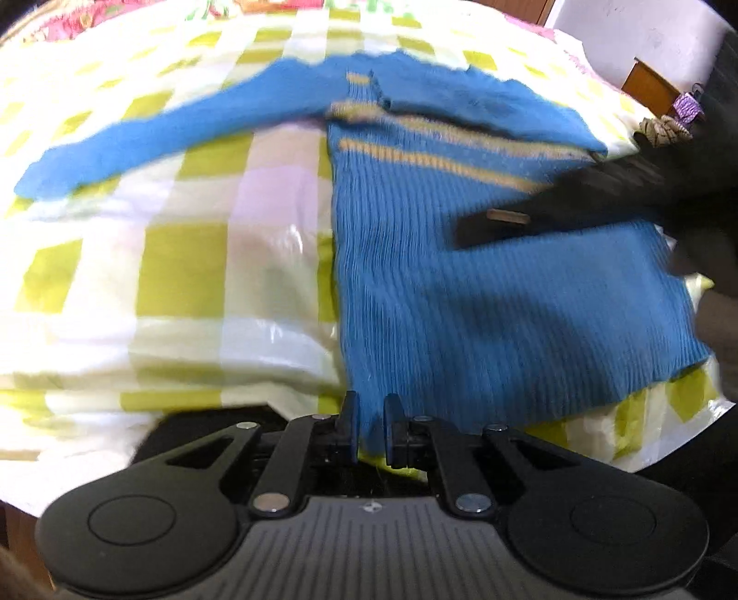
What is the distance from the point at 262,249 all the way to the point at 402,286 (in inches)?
3.30

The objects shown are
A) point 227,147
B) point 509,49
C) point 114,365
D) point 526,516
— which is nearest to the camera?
point 526,516

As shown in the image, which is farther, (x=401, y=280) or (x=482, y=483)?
(x=401, y=280)

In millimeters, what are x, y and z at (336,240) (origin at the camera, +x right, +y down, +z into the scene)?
(-21, -47, 199)

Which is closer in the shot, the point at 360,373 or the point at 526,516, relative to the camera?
the point at 526,516

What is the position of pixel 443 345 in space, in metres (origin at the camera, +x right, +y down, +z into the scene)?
(0.040, 0.014, 0.187)

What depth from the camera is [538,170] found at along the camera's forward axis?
0.299 meters

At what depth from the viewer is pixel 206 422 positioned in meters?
0.153

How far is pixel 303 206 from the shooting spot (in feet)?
0.685

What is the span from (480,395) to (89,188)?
332 millimetres

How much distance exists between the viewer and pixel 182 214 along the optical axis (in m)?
0.191

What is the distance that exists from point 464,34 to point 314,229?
585mm

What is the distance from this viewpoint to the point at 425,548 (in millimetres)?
47

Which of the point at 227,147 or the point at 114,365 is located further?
the point at 227,147

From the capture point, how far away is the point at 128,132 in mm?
203

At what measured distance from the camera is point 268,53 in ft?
1.087

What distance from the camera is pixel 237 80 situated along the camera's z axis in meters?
0.285

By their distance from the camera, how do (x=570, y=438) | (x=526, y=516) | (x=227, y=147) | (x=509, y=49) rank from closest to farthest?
(x=526, y=516) → (x=570, y=438) → (x=227, y=147) → (x=509, y=49)

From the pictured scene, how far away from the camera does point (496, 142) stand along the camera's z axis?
0.310m

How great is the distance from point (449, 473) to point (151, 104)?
0.406m

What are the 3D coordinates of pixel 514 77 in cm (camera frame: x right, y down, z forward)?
(23.3, -39.4, 42.2)

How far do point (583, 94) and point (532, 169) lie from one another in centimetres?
41.8

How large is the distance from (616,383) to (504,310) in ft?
0.356
